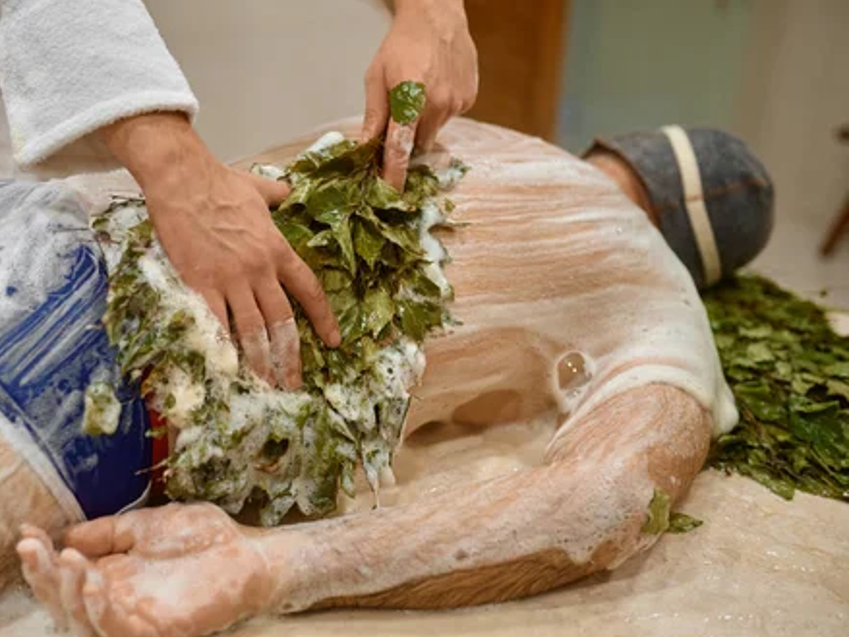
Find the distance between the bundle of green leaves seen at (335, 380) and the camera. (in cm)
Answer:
99.3 cm
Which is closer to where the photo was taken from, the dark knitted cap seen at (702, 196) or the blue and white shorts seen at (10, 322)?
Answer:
the blue and white shorts
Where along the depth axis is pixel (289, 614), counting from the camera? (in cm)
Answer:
95.4 cm
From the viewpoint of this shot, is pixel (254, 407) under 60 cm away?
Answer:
no
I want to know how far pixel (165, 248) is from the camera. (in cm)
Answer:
95.2 cm
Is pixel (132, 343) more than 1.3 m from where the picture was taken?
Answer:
no
